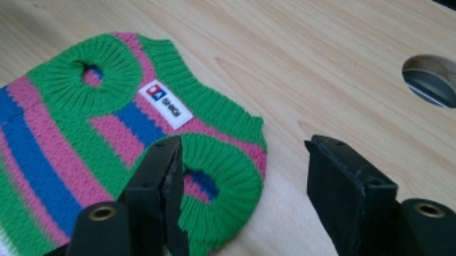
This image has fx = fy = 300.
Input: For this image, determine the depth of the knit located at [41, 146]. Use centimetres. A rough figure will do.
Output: That's 17 cm.
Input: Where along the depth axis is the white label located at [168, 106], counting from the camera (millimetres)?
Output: That's 179 mm.
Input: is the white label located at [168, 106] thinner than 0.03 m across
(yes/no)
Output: Yes
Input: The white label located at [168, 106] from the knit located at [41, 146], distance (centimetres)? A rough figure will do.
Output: Straight line: 8 cm.
